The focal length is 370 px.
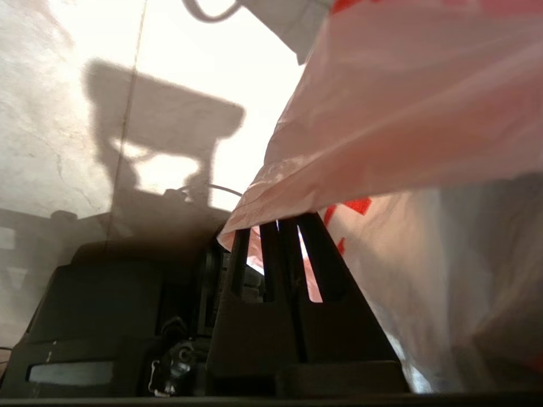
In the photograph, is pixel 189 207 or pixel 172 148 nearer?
pixel 172 148

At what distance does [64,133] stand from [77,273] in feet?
0.730

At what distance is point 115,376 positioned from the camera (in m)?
0.332

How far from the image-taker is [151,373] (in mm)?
343

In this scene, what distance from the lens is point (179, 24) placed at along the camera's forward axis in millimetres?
290

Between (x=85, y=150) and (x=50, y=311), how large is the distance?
8.95 inches

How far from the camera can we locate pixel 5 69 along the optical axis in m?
0.316

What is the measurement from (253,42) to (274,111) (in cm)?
7.4

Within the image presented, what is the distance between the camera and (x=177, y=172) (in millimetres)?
420

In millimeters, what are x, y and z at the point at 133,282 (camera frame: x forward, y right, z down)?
(470, -186, 107)

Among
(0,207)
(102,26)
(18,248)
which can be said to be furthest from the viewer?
(18,248)

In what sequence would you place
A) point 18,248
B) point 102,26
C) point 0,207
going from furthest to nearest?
point 18,248
point 0,207
point 102,26

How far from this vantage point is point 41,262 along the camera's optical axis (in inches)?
22.75

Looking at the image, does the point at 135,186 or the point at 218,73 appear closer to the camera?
the point at 218,73

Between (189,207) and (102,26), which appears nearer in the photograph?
(102,26)

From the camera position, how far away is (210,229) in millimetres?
507

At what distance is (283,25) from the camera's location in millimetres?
294

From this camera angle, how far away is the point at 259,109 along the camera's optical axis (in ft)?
1.166

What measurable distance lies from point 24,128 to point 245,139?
237mm

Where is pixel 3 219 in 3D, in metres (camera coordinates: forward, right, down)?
(0.488, -0.386, 0.022)

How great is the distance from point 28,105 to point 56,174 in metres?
0.099

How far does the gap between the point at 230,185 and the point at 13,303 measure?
0.608 metres

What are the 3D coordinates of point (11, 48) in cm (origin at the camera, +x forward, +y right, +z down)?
(30.1, -22.9, -13.7)
